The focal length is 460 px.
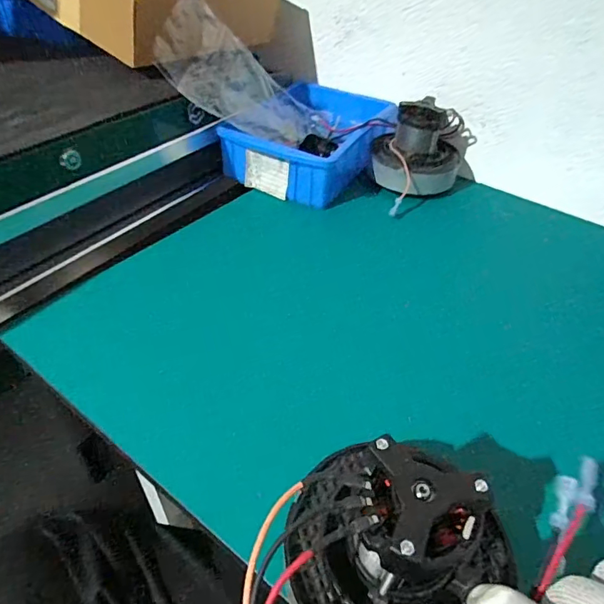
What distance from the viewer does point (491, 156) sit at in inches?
26.66

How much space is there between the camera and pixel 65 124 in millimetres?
487

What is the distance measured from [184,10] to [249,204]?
0.232 m

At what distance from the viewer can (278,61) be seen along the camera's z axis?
782 millimetres

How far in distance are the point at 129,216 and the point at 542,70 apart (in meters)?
0.569

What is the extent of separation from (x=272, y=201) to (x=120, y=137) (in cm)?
20.1

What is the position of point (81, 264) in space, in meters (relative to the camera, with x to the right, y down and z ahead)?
(-0.258, -0.044, 0.543)

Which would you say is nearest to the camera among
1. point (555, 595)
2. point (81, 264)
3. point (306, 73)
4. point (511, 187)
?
point (555, 595)

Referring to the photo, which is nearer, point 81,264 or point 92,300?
point 92,300

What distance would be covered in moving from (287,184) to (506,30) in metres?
0.346

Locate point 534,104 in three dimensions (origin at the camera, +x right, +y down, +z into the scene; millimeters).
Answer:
(318, -269, 632)

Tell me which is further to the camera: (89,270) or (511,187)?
(511,187)

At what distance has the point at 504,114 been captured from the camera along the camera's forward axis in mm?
650

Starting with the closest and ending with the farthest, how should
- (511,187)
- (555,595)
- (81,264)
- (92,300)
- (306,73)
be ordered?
(555,595) < (92,300) < (81,264) < (511,187) < (306,73)

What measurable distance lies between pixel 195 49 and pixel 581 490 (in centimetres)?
58.3

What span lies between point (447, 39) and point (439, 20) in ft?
0.085

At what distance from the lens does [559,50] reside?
23.30 inches

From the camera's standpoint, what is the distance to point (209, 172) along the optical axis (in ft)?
2.102

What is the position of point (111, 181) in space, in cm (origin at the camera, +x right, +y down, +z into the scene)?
(-22.3, -14.1, 54.2)

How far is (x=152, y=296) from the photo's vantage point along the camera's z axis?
1.753ft

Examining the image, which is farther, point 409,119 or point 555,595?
point 409,119

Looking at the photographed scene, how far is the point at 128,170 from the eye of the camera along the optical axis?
0.553m

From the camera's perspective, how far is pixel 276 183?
24.36 inches
